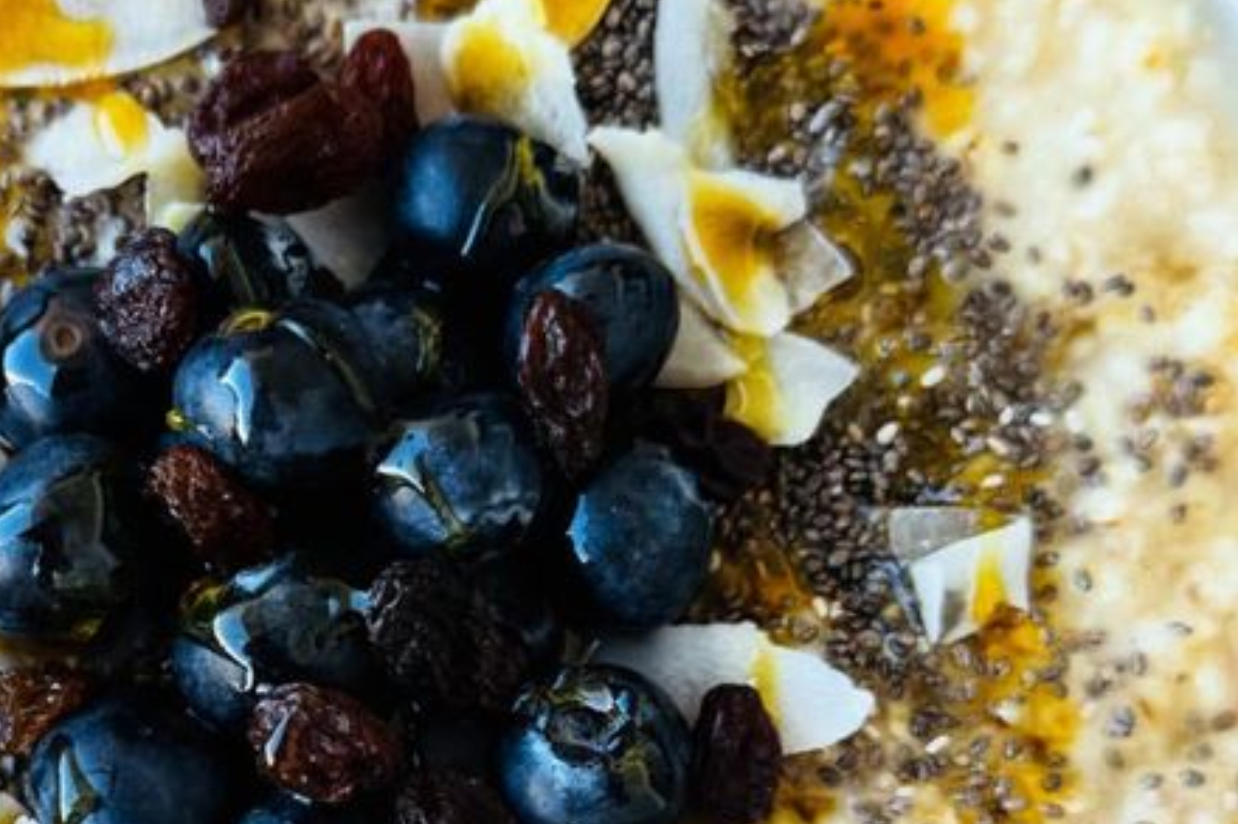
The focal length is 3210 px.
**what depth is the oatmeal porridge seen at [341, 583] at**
Roughly 22.8 centimeters.

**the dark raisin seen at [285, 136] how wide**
About 1.2 centimeters across.

